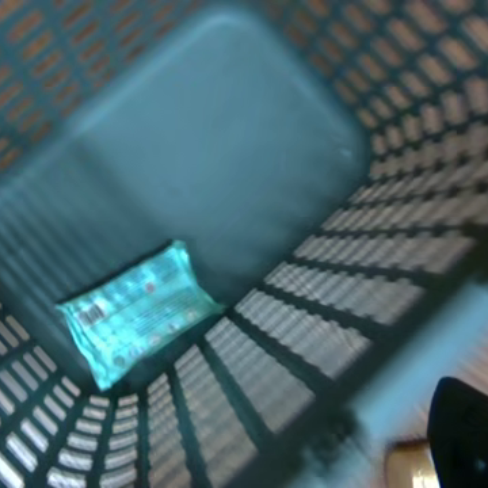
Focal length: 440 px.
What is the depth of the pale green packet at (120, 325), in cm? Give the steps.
Actual size ≈ 11.8 cm
Endpoints: (79, 348), (197, 284)
Size in pixels = √((197 − 79)² + (348 − 284)²) = 134 px
Distance = focal length × actual size / size in pixels = 440 × 11.8 / 134 = 38.7 cm
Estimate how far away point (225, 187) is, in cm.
41.9
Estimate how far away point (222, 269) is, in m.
0.41
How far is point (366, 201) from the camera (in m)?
0.37
